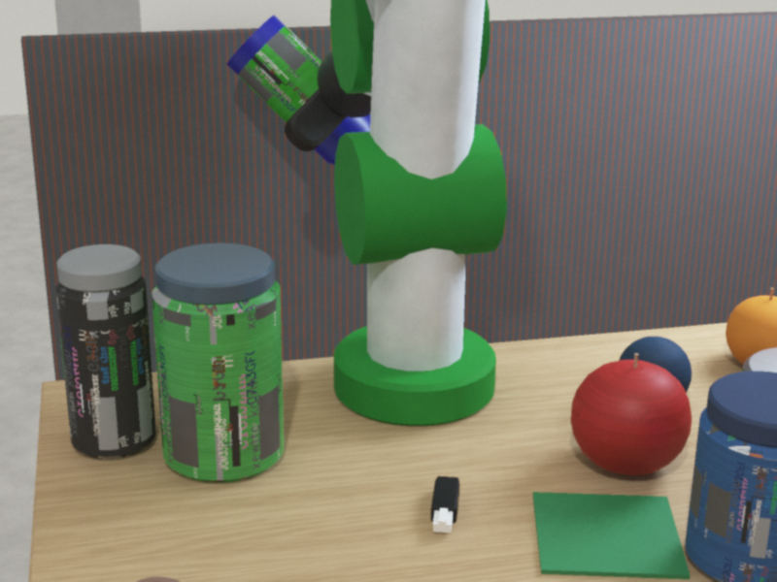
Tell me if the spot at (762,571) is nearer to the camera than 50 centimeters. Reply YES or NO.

NO

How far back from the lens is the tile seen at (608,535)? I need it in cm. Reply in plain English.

Roughly 81.2 centimeters from the viewpoint.

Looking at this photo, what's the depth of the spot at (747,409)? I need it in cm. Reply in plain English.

Roughly 73.4 centimeters from the viewpoint.

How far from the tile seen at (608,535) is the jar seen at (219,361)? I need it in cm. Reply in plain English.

They're about 27.5 centimeters apart.

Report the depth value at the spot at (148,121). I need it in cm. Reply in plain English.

128.8 centimeters.

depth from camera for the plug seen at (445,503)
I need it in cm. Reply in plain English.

It's 82.9 centimeters away.

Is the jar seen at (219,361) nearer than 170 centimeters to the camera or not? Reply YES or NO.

YES

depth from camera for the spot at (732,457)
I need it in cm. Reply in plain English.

73.3 centimeters or so.

